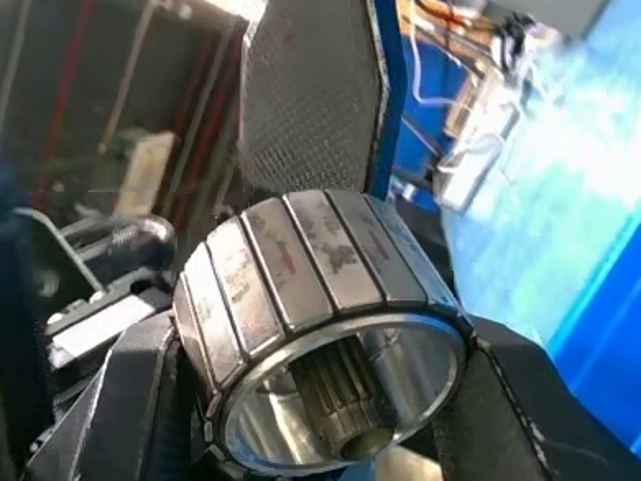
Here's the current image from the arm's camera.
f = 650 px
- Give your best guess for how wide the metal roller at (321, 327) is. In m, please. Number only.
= 0.032
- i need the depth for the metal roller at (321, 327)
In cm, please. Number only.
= 7.1
